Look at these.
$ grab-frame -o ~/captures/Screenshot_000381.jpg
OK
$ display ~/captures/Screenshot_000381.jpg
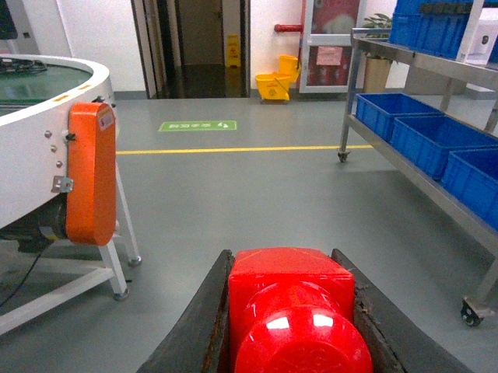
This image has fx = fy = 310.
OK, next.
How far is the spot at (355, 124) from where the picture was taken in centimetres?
216.6
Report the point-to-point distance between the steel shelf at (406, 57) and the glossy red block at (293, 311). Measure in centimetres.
183.7
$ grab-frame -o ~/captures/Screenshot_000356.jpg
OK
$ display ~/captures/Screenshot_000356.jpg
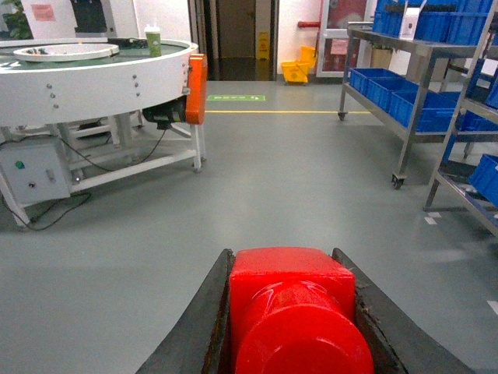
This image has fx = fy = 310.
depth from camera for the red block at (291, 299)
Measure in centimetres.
6.9
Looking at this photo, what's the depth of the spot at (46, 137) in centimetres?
167.0
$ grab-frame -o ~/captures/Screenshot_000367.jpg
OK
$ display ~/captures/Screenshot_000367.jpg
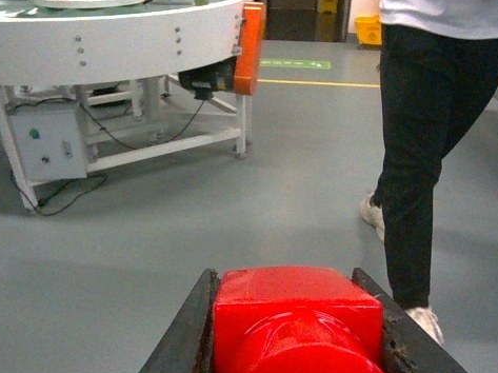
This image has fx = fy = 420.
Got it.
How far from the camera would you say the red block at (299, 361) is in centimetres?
6.3
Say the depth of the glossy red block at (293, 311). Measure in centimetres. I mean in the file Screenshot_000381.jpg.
6.6
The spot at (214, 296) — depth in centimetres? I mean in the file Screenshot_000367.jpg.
8.8
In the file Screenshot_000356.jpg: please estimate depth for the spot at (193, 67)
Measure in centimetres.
195.3
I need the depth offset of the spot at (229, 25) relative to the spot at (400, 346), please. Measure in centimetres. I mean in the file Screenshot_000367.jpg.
186.3
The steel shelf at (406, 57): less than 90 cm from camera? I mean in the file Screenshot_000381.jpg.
No.
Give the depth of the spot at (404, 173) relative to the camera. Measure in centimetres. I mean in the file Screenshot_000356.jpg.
210.4
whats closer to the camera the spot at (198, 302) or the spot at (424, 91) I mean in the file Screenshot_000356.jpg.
spot at (198, 302)
